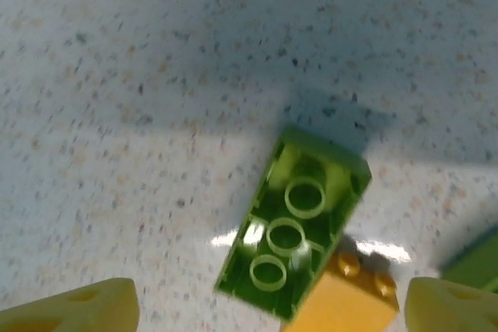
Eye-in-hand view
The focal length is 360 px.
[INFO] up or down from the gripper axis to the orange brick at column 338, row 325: down
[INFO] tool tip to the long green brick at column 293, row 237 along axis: 3 centimetres
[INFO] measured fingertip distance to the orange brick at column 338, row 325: 6 centimetres
